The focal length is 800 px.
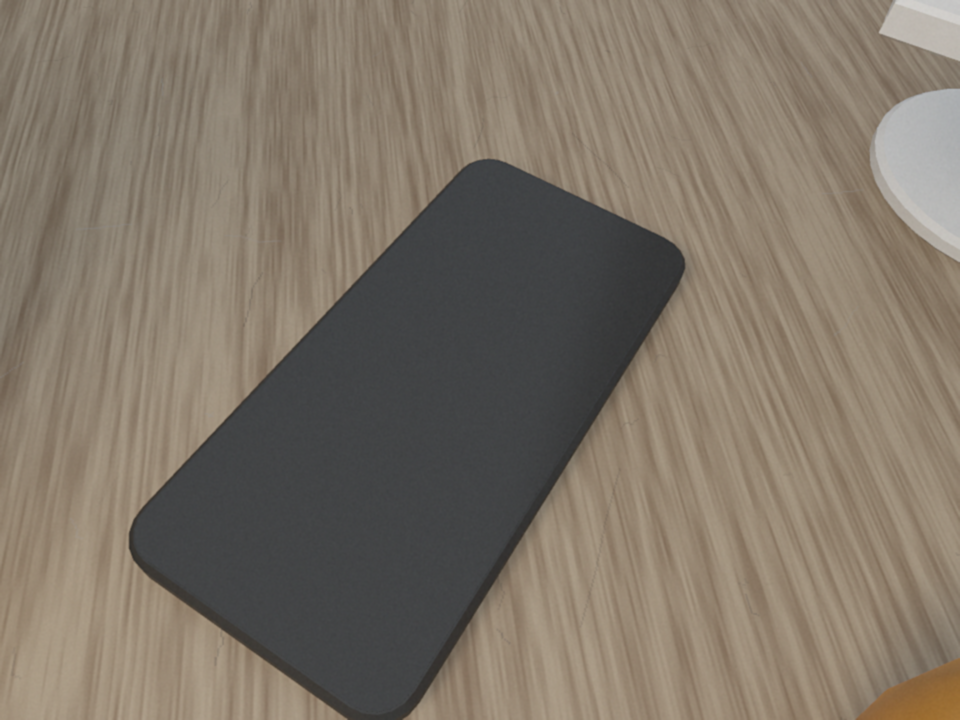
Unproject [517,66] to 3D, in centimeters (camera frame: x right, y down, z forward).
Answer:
(1.4, -11.0, 29.7)

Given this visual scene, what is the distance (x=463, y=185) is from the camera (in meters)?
0.248

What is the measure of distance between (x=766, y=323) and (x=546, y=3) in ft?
0.552

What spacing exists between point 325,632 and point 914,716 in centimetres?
11.2

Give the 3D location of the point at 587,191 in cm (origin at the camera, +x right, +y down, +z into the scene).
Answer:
(3.5, -5.6, 26.2)

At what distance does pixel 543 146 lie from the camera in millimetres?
273

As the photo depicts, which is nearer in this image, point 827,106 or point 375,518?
point 375,518

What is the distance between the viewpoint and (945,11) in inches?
5.59

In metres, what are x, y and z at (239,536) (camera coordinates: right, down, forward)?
(-0.055, 0.040, 0.181)

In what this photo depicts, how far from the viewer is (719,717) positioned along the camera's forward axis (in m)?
0.174

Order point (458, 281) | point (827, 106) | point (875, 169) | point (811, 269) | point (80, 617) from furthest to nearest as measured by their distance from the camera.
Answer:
point (827, 106) → point (875, 169) → point (811, 269) → point (458, 281) → point (80, 617)

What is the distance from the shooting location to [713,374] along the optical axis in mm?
225

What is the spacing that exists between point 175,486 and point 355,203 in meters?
0.108

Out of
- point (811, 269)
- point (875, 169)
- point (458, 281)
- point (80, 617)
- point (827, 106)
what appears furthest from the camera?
point (827, 106)

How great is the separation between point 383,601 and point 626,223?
5.31 inches

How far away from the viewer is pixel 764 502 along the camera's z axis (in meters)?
0.204

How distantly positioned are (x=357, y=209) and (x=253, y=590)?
0.410ft

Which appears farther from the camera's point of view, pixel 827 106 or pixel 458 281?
pixel 827 106

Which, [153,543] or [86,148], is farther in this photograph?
[86,148]

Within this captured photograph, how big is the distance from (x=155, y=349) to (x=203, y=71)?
120mm

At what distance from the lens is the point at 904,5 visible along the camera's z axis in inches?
5.66

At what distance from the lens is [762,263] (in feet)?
0.819

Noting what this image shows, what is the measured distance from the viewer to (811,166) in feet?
0.908
